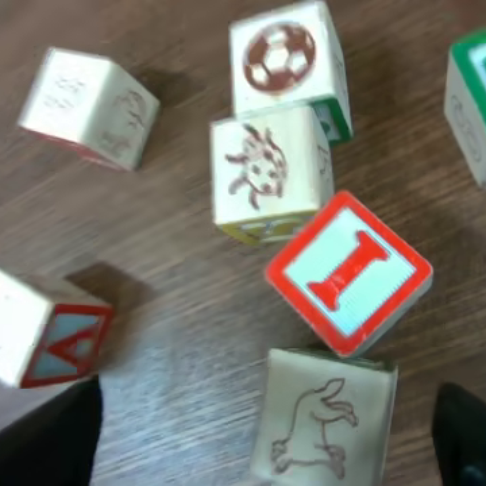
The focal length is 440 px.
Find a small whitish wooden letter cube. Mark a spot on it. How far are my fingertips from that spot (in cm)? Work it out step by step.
Where the fingertips would meet: at (266, 402), depth ≈ 9.5 cm
Small whitish wooden letter cube: at (89, 110), depth ≈ 15.4 cm
Forward = object depth - fingertip depth = 15.4 - 9.5 = 5.9 cm
Right of the fingertips ≈ -6.2 cm
Down from the fingertips ≈ -8.1 cm
Straight-line distance = √(forward² + right² + down²) = √(5.9² + (-6.2)² + (-8.1)²) = 11.8 cm
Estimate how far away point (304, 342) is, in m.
0.140
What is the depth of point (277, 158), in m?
0.124
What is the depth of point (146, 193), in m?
0.173
